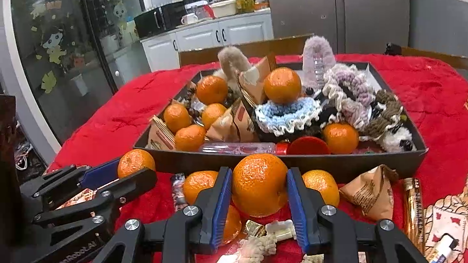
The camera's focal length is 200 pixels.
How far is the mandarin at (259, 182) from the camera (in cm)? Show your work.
Physical span ≈ 3.8 cm
Edge pixels: (259, 153), (259, 217)
Span in the image = 217 - 153 = 64 px
Depth = focal length × physical span / span in the image = 200 × 3.8 / 64 = 11.9 cm
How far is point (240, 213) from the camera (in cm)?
16.1
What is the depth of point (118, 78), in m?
1.527
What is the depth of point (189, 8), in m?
1.667
